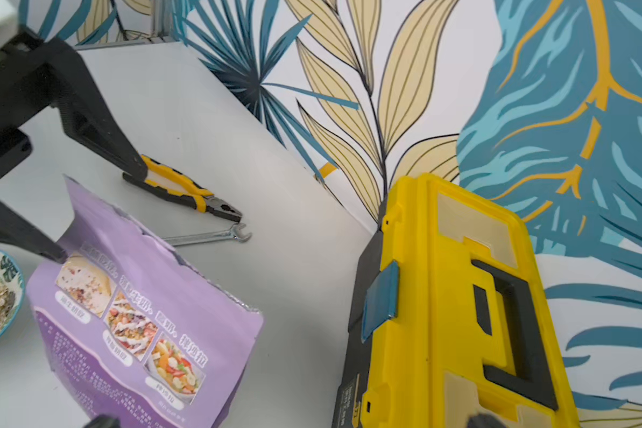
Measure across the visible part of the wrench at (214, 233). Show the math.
Actual span ≈ 10.5 cm
Opposite edges: (175, 236), (249, 232)
Span in pixels = sqrt((249 - 175)^2 + (236 - 232)^2) = 74 px
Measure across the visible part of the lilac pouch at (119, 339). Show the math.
Actual span ≈ 17.0 cm
Opposite edges: (32, 275), (223, 417)
Span in pixels = sqrt((223 - 32)^2 + (417 - 275)^2) = 238 px
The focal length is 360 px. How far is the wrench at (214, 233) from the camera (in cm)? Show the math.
Distance = focal length * actual span / span in pixels = 360 * 10.5 / 74 = 51.1 cm
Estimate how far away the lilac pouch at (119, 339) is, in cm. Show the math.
Distance = focal length * actual span / span in pixels = 360 * 17.0 / 238 = 25.7 cm
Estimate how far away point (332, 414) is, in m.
0.417
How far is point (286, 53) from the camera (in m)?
0.634
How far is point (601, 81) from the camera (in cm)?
37.8
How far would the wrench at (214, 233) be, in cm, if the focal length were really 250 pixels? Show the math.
Distance = focal length * actual span / span in pixels = 250 * 10.5 / 74 = 35.5 cm
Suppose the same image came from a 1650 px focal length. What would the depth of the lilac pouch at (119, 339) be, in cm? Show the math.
Distance = focal length * actual span / span in pixels = 1650 * 17.0 / 238 = 117.9 cm
